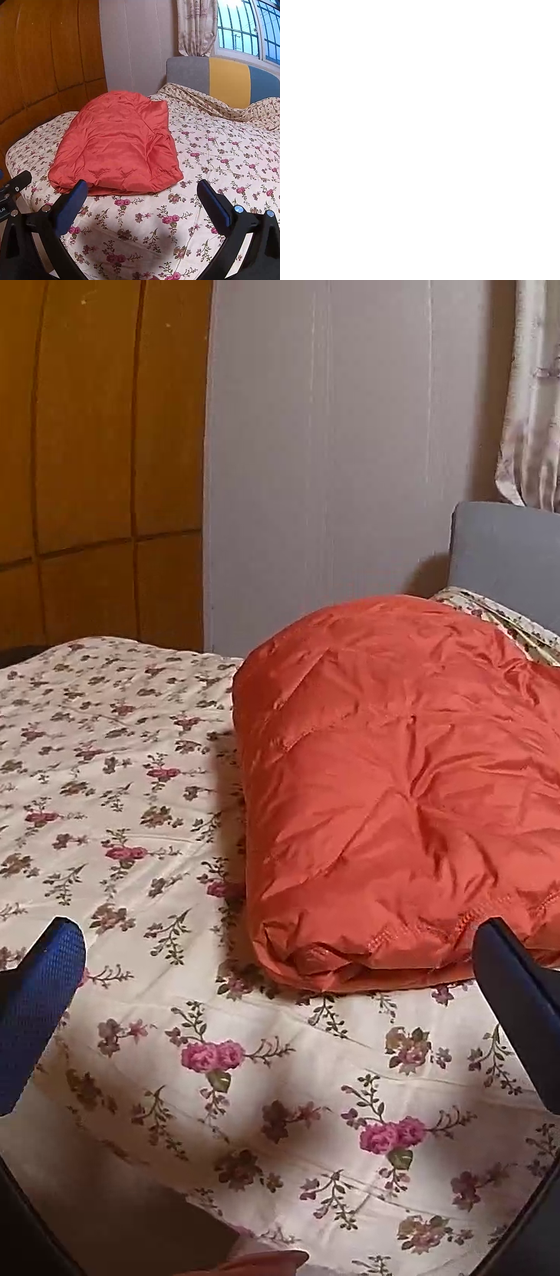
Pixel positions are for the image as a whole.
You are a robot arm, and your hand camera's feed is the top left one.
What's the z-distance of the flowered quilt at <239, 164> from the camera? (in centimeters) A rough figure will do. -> Its depth is about 32 centimeters.
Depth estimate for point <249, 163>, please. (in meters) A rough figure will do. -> It's about 0.31 meters away.
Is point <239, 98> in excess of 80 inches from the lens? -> No.
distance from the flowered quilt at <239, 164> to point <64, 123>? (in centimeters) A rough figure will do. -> Looks like 85 centimeters.
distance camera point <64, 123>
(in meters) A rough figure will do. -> Looks like 0.68 meters.
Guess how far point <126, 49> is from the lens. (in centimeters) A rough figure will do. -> That's 132 centimeters.
